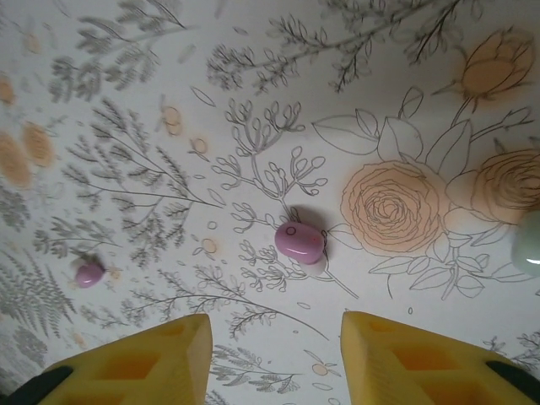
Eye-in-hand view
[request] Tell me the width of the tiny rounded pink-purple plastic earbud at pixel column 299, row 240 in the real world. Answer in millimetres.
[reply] 15 mm
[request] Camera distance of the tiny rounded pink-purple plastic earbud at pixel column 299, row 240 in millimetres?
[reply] 137 mm
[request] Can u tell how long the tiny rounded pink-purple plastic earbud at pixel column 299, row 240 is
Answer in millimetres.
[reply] 22 mm
